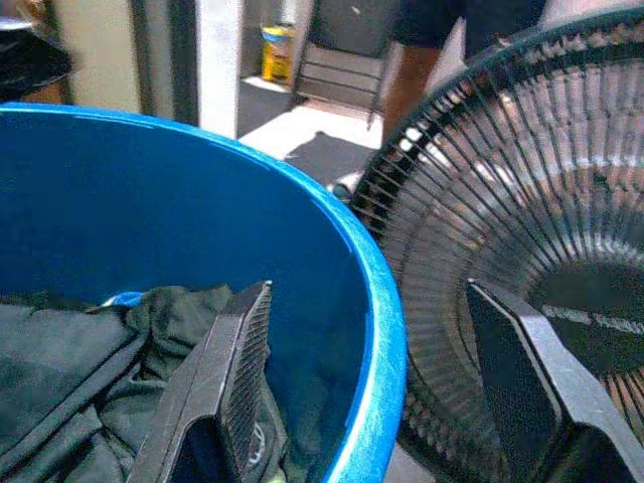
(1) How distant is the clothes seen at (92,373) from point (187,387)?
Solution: about 18.8 cm
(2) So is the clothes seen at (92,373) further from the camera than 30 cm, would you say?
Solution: no
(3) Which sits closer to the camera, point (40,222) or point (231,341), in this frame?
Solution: point (231,341)
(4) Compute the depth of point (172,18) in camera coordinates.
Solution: about 87.0 cm
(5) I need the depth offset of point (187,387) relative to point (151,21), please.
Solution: about -80.6 cm
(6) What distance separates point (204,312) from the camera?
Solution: about 29.0 cm
